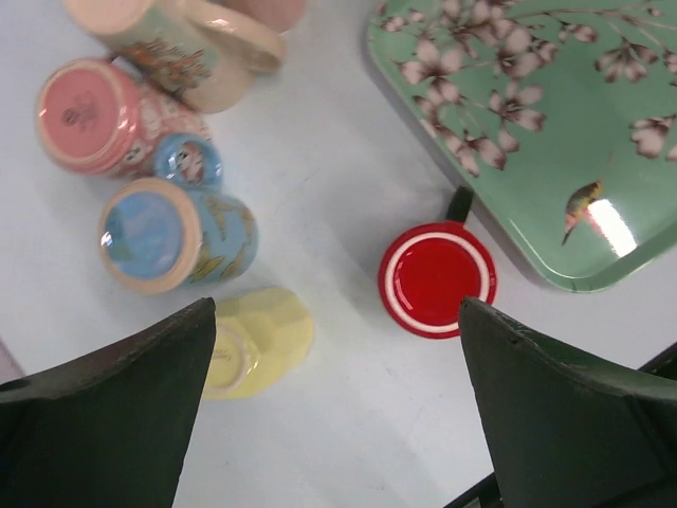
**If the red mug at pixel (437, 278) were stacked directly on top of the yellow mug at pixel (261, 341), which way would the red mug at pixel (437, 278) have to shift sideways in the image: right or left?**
Left

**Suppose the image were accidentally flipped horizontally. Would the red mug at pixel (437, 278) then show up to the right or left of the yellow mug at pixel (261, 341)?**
Left

